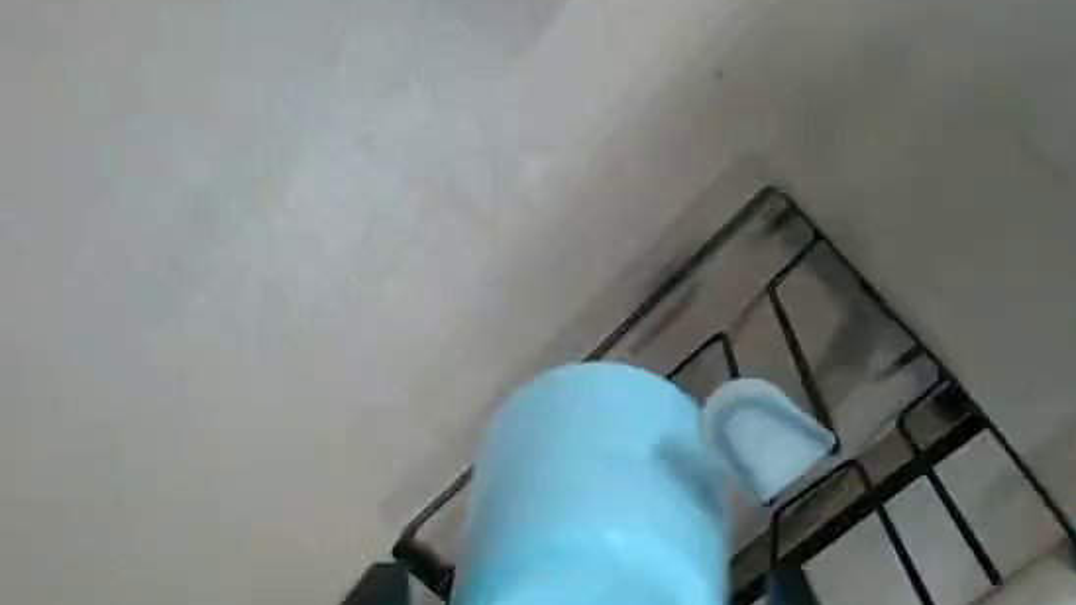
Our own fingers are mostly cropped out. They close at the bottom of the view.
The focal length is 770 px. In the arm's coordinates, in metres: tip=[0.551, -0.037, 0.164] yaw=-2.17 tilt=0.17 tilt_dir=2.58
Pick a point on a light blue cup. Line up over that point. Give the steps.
Light blue cup: at (590, 549)
Going straight down, the gripper lands at: (591, 591)
Gap right in the image ~ 0.000 m
Gap up in the image ~ 0.014 m
Image right, in the arm's axes = (cos(yaw), sin(yaw)) = (cos(-2.17), sin(-2.17)) = (-0.564, -0.826)
Image up, in the arm's axes = (-sin(yaw), cos(yaw)) = (0.826, -0.564)
Move = gap right * image right + gap up * image up = 0.000 * (-0.564, -0.826) + 0.014 * (0.826, -0.564) = (0.012, -0.008) m
Target = tip + move = (0.551, -0.037) + (0.012, -0.008) = (0.563, -0.045) m
Length of the move = sqrt(0.012**2 + (-0.008)**2) = 0.014 m
Lined up before the move (within 0.02 m)? 0.014 < 0.02, so yes
